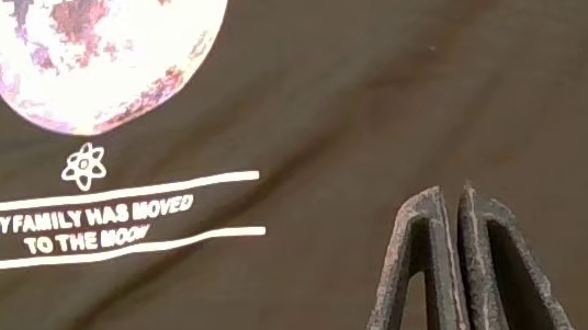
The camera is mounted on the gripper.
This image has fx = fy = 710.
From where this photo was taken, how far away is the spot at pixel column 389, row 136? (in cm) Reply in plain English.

Approximately 26.0 centimeters.

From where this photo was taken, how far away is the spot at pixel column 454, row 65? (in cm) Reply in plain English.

Approximately 25.1 centimeters.

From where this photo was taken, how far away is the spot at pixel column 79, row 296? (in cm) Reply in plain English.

Approximately 31.3 centimeters.

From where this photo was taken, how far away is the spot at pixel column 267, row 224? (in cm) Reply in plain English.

Approximately 27.8 centimeters.

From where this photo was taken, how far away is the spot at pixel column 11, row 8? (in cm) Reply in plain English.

Approximately 33.7 centimeters.

